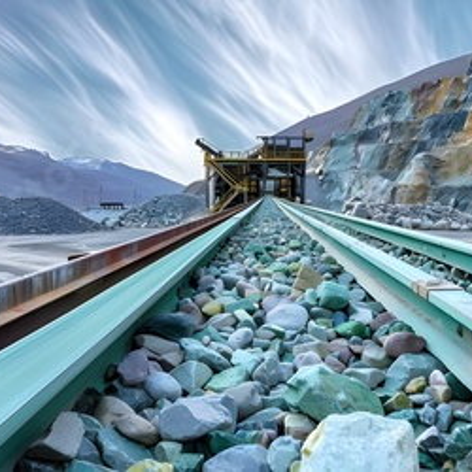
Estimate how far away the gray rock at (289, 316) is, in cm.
221.7
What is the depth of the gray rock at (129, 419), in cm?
120.0
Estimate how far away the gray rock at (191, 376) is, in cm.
154.9
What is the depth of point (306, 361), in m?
1.671
